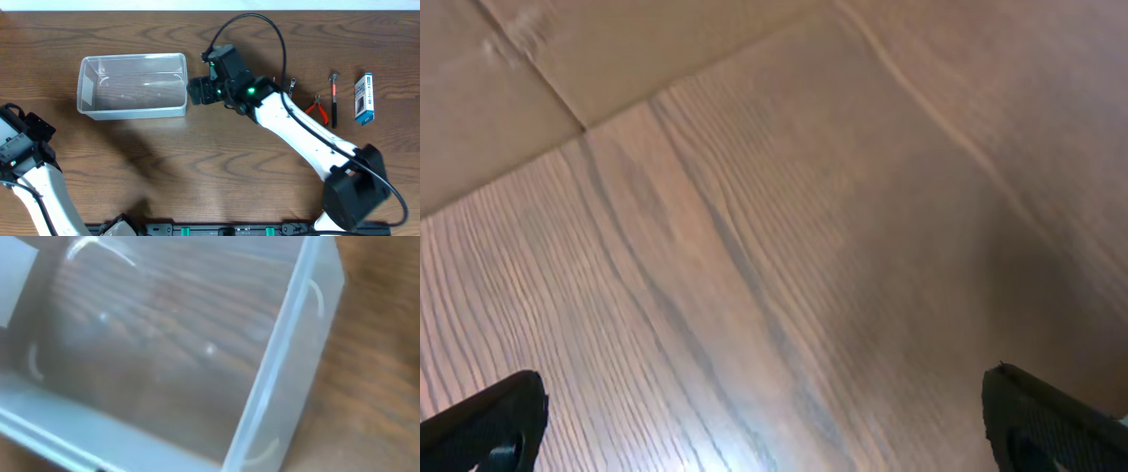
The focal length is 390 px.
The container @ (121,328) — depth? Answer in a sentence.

I'd estimate 36 cm.

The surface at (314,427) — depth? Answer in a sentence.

I'd estimate 25 cm.

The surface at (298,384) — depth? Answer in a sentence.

I'd estimate 24 cm.

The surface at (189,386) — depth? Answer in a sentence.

I'd estimate 31 cm.

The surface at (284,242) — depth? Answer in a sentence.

I'd estimate 30 cm.

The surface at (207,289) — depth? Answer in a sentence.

I'd estimate 32 cm.

